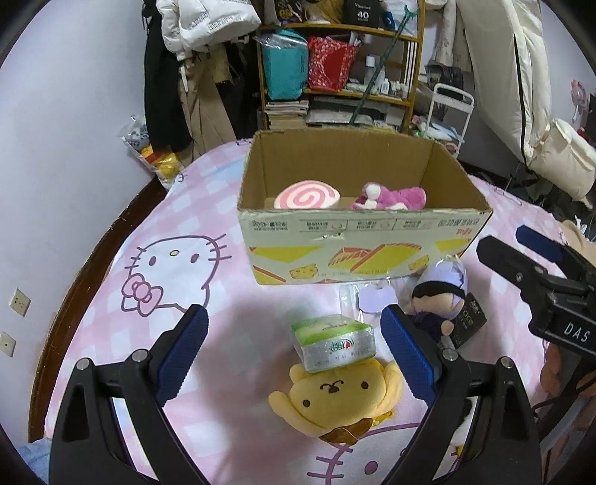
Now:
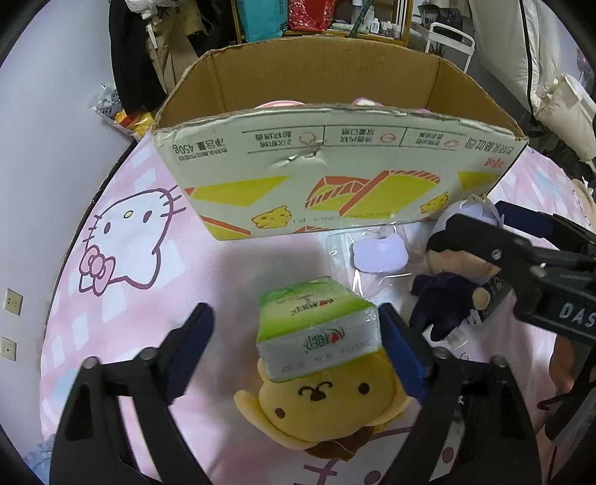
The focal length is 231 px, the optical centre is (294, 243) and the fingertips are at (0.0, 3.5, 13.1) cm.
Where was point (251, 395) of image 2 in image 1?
[283, 394]
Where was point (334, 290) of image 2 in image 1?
[346, 319]
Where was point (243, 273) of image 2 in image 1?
[278, 308]
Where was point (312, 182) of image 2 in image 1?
[335, 250]
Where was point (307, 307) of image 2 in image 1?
[331, 327]
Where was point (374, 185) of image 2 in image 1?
[375, 253]
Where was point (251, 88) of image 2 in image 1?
[287, 165]
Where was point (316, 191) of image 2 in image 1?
[337, 256]
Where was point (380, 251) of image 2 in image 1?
[378, 297]
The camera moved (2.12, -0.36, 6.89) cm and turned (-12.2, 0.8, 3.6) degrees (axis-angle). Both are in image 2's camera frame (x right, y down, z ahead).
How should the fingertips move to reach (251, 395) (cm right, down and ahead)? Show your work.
In image 1: (283, 394)
Lens distortion: significant, but it mostly cancels in the depth
Without the rotation = (283, 394) rotated by (12.2, -0.8, -3.6) degrees = (288, 332)
Parallax in y = 332 - 395 = -63 px
Pixels from centre = 332 - 243 = 89 px
Depth = (focal length * move down - pixels from centre * move ahead) / parallax = (231 * (-0.36) - 89 * 6.89) / (-63) = (-83.16 - 613.21) / (-63) = -696.37 / (-63) = 11.1 cm
Right of the camera: about -2.5 cm
Down from the camera: about 8.9 cm
From the fingertips = (right, down, depth) - fingertips = (-2.5, 8.9, 11.1) - (0.0, 3.5, 13.1) = (-2.5, 5.4, -2.0) cm
If I closed now, would that point be between the fingertips? no
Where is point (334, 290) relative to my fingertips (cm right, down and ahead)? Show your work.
In image 1: (346, 319)
Lens distortion: too large to triangulate
Estimated depth: about 11.8 cm
Right of the camera = (x - centre x) * depth / focal length = (334 - 294) * 11.8 / 231 = 2.0 cm
Down from the camera = (y - centre y) * depth / focal length = (290 - 243) * 11.8 / 231 = 2.4 cm
From the fingertips = (right, down, depth) - fingertips = (2.0, 2.4, 11.8) - (0.0, 3.5, 13.1) = (2.0, -1.1, -1.3) cm
If I closed now, would that point be between the fingertips? maybe
